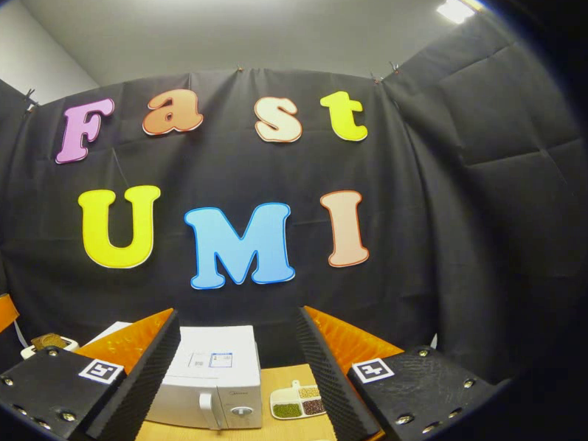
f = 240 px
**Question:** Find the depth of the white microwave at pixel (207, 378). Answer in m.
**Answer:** 0.320 m

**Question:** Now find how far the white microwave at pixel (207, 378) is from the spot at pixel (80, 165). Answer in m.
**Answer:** 0.863 m

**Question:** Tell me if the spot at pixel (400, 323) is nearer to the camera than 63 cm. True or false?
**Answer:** false

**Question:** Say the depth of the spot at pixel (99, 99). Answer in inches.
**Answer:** 23.9 in

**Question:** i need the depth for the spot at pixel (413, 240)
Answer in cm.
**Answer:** 86.2 cm

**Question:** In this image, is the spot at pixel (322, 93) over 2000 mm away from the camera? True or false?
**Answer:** false

